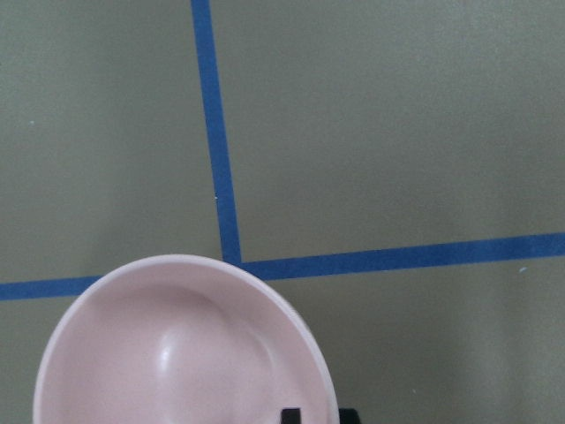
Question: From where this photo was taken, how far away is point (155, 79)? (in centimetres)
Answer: Approximately 22.1 centimetres.

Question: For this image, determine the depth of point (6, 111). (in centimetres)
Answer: Approximately 24.2 centimetres.

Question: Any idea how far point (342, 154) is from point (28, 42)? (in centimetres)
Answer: Approximately 19.7 centimetres.

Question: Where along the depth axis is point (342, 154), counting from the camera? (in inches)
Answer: Approximately 7.9 inches.

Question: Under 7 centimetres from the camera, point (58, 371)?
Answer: No.

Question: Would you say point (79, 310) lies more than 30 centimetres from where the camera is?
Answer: No.

